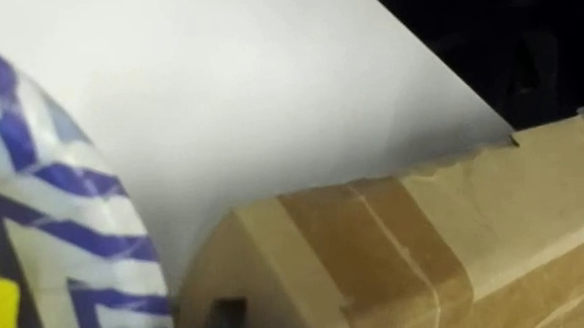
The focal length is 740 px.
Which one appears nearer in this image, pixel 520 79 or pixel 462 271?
pixel 462 271

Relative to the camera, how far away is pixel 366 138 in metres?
0.26

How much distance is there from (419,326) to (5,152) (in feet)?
0.32

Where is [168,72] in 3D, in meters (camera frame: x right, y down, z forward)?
(-0.032, -0.024, 0.199)

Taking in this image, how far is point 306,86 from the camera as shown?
0.779ft

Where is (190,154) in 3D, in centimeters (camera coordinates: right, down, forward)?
(-2.8, -0.2, 20.4)

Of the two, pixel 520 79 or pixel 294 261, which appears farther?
pixel 520 79

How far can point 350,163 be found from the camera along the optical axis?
0.26 metres

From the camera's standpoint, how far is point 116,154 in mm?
187

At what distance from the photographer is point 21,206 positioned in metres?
0.14

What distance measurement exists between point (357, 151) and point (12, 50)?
4.91 inches

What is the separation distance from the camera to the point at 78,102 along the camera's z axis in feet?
0.59

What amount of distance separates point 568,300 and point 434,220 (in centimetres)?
6.9

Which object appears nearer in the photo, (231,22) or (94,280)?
(94,280)

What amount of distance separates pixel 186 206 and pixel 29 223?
0.06 metres

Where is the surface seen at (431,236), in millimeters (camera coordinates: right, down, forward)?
(37, 19, 193)

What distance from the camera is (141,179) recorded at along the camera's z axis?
19.2cm

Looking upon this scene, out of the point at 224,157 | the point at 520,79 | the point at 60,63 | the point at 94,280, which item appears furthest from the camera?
the point at 520,79

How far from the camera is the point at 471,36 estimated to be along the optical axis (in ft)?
5.07

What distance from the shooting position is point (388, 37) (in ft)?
0.88

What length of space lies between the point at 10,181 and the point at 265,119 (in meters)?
0.10

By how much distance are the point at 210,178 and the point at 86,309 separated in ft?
0.22

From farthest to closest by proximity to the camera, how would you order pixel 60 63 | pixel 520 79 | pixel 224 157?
1. pixel 520 79
2. pixel 224 157
3. pixel 60 63
